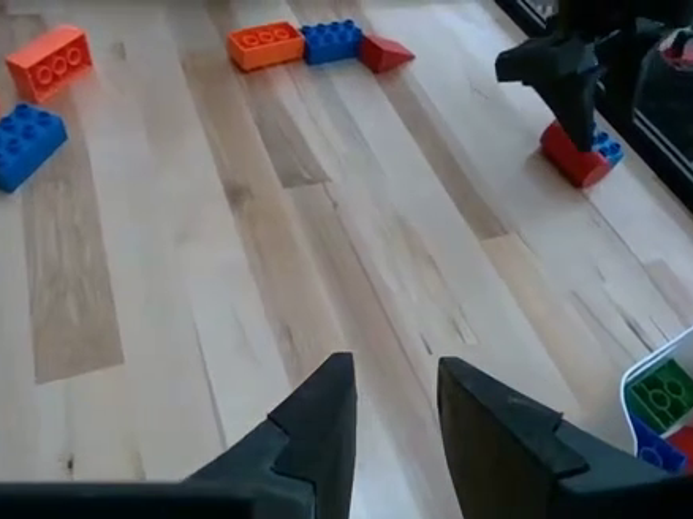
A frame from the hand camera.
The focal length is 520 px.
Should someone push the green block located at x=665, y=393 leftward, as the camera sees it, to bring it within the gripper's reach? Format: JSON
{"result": "yes"}
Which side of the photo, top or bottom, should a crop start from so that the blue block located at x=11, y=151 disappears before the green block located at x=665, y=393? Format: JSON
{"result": "top"}
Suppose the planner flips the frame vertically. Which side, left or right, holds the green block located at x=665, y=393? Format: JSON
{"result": "right"}
